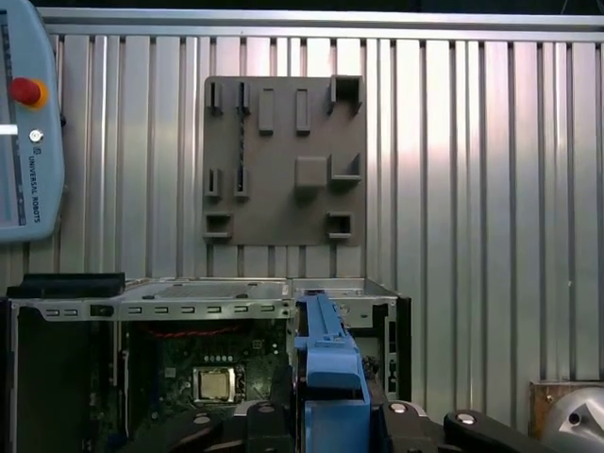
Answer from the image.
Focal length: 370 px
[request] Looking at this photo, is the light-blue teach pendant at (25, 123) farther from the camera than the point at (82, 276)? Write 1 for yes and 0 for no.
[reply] 1
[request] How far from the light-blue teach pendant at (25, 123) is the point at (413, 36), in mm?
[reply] 500 millimeters
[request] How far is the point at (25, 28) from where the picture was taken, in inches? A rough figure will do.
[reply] 17 inches
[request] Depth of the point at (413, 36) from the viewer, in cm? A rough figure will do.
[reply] 49 centimeters
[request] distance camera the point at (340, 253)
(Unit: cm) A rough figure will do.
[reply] 48 centimeters
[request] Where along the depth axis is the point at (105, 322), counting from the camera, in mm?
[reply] 456 millimeters
